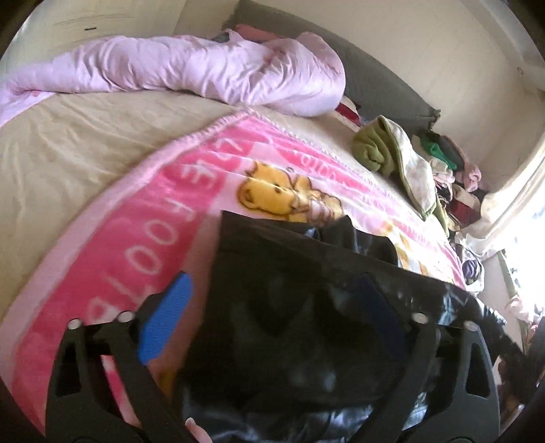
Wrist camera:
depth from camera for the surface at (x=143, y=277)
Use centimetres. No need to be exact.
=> About 17 centimetres
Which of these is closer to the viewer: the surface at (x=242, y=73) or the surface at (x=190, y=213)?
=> The surface at (x=190, y=213)
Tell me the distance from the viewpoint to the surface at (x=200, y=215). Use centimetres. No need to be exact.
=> About 25 centimetres
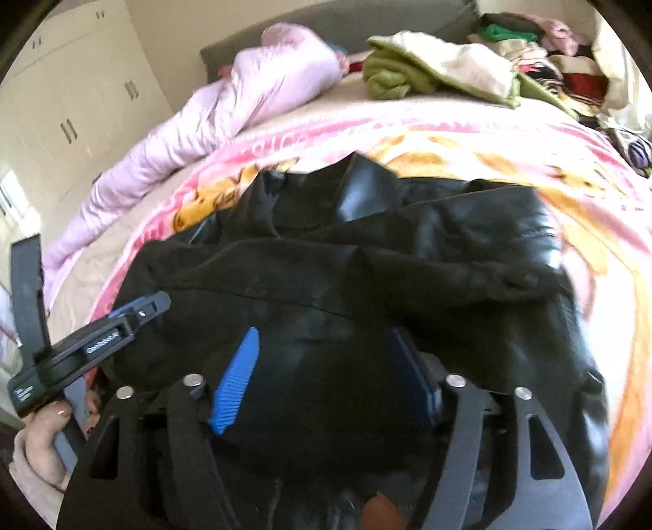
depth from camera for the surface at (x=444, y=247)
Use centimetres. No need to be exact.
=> About 15 centimetres
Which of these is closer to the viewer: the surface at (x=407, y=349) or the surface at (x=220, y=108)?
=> The surface at (x=407, y=349)
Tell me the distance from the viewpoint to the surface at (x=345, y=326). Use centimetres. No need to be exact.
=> About 15 centimetres
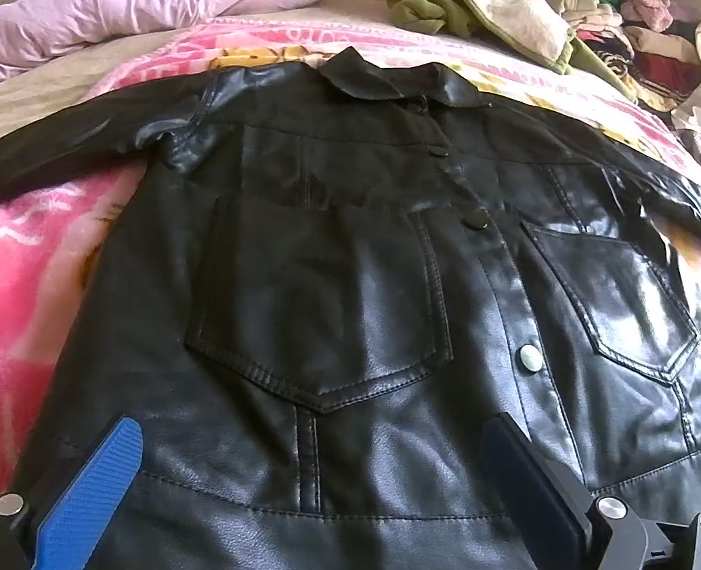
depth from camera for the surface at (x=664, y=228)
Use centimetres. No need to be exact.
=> About 38 centimetres
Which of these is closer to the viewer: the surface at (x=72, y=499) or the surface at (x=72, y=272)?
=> The surface at (x=72, y=499)
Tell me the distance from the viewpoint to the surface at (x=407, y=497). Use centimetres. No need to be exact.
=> About 15 centimetres
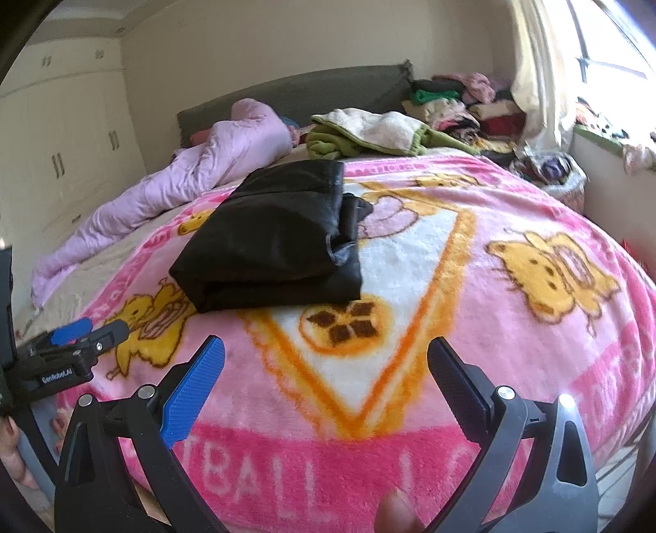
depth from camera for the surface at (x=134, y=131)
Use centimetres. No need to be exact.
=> About 193 centimetres
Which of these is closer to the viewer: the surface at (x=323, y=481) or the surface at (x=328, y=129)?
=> The surface at (x=323, y=481)
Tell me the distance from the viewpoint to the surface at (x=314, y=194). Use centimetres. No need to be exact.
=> About 30 centimetres
